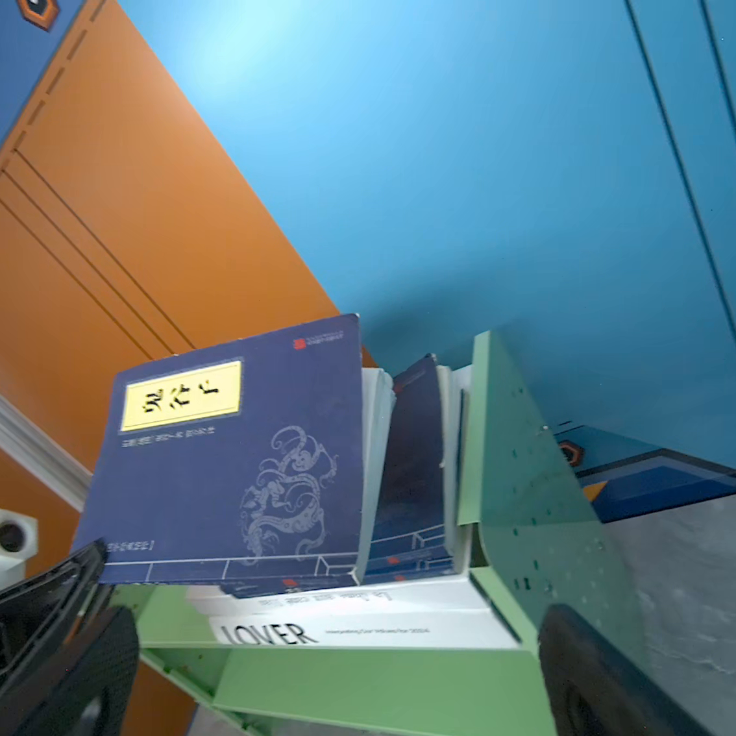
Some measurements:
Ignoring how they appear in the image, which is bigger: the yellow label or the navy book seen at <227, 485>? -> navy book
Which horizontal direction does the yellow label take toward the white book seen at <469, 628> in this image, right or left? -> right
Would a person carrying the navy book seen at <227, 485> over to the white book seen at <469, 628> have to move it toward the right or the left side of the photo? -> right
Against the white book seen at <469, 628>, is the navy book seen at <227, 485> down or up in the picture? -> up
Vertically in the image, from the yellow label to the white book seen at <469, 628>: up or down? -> down
